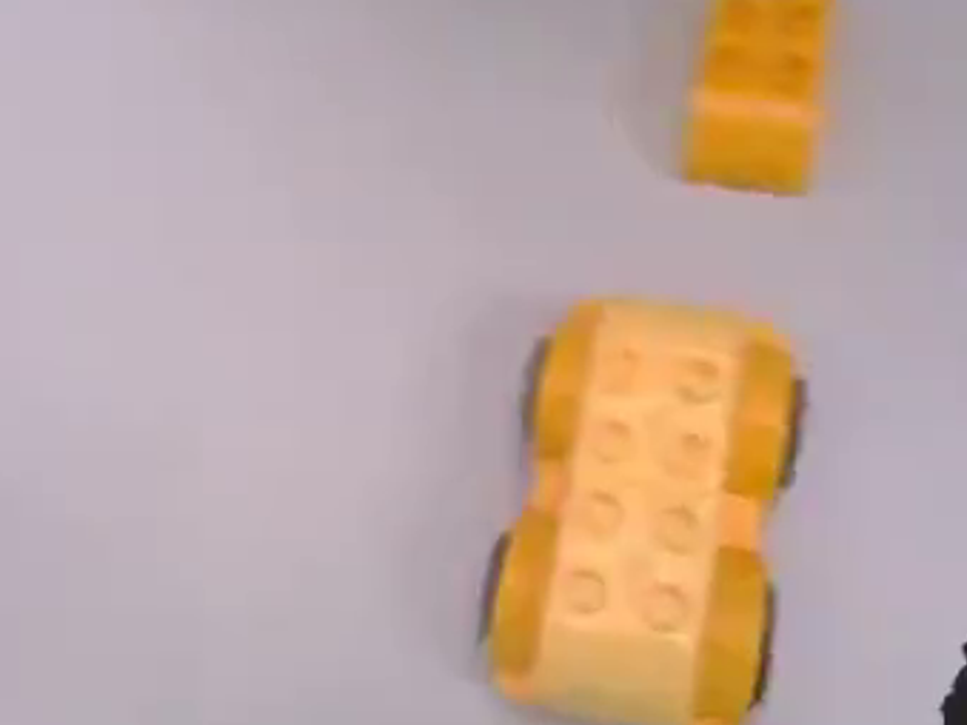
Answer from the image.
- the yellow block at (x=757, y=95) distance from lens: 27.8 cm
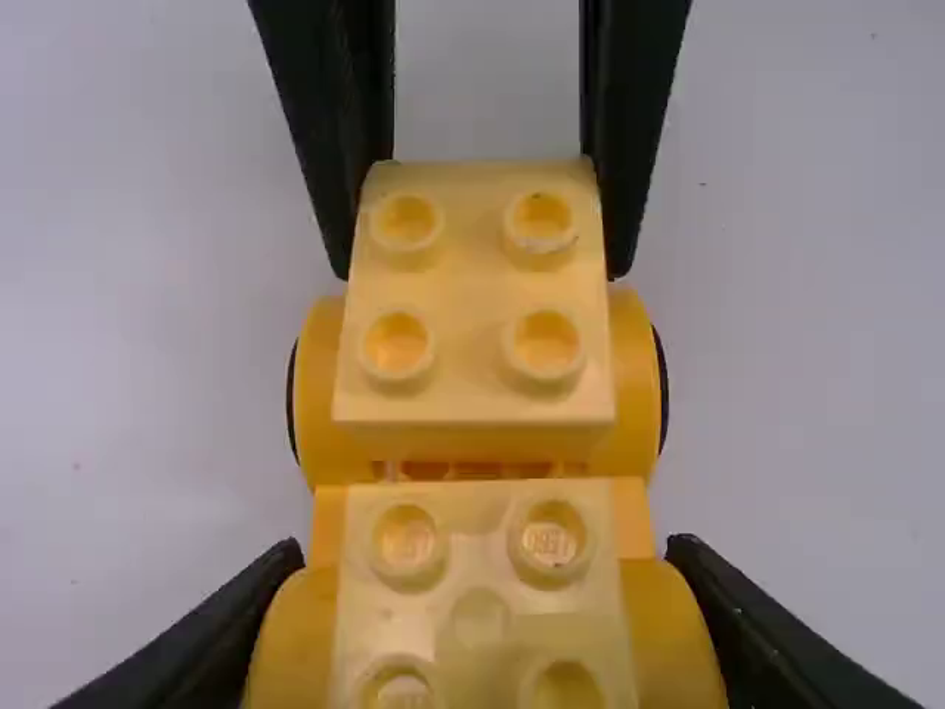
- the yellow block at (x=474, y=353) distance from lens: 6.6 cm
